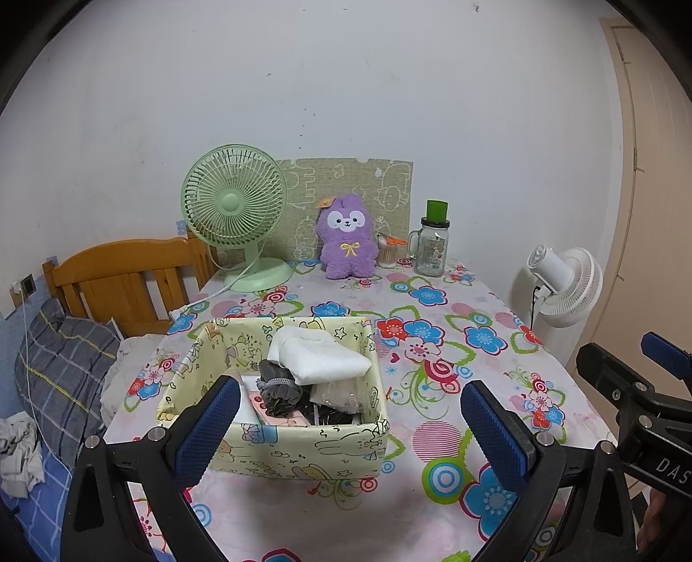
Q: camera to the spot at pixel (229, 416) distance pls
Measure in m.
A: 0.096 metres
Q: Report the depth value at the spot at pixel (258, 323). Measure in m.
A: 0.302 metres
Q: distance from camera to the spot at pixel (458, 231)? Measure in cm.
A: 75.2 centimetres
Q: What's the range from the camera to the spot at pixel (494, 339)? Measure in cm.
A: 42.2 centimetres
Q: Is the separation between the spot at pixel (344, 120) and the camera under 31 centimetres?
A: No
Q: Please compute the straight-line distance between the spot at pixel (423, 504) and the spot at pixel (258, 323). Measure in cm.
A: 26.8 centimetres
